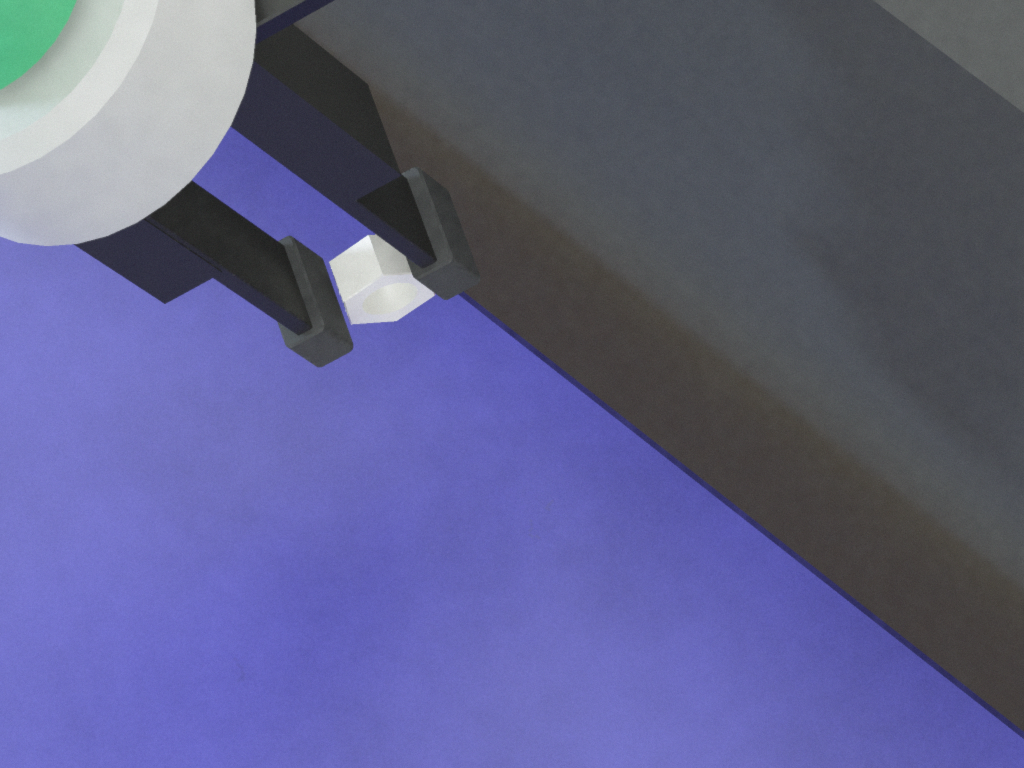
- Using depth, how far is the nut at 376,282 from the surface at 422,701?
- 115 millimetres.
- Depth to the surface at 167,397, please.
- 1055 millimetres.
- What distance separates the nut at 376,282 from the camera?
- 962 millimetres.
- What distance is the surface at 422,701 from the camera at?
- 1029 millimetres.
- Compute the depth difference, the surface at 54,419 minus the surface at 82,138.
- 238 millimetres.
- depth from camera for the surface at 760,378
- 1075 millimetres.
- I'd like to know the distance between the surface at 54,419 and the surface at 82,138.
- 246 millimetres.
